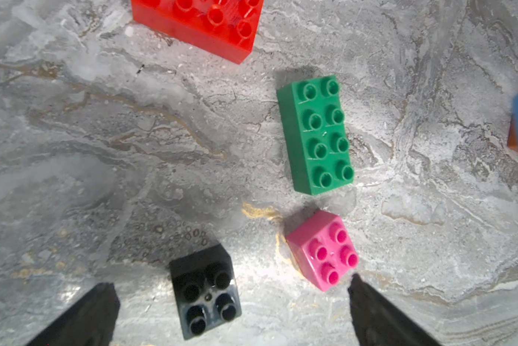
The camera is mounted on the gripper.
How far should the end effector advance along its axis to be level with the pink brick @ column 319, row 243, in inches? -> Close to 1.8 in.
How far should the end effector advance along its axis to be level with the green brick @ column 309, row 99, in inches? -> Close to 3.1 in.
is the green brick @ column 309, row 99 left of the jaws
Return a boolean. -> False
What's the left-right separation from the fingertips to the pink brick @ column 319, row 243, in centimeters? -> It comes to 5.0 cm to the right.
